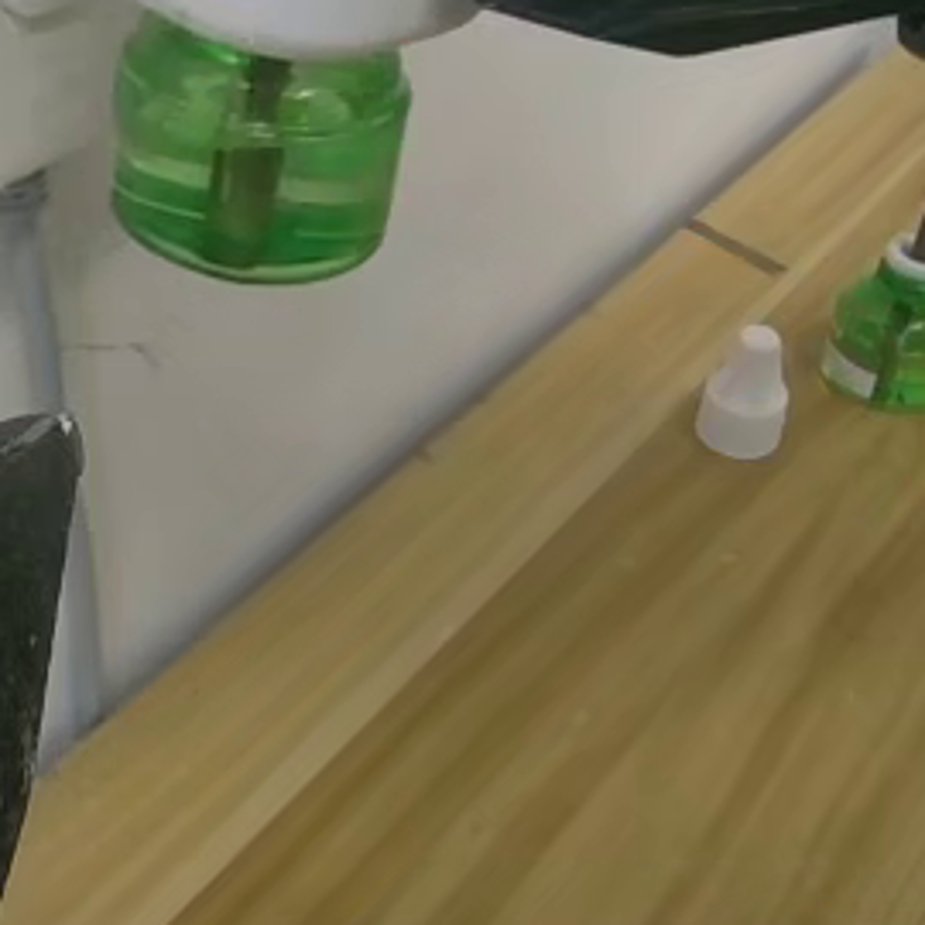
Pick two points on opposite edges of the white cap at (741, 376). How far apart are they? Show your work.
Actual size ~ 4.1 cm
Edges: (741, 330), (741, 460)
Size in the image = 460 - 330 = 130 px
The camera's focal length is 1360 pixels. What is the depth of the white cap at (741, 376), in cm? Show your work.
Distance from the camera = focal length * actual size / size in the image = 1360 * 4.1 / 130 = 42.9 cm
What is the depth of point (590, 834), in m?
0.32
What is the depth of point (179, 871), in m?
0.32
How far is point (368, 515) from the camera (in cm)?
41.0
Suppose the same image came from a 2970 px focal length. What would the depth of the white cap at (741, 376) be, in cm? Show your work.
Distance from the camera = focal length * actual size / size in the image = 2970 * 4.1 / 130 = 93.7 cm
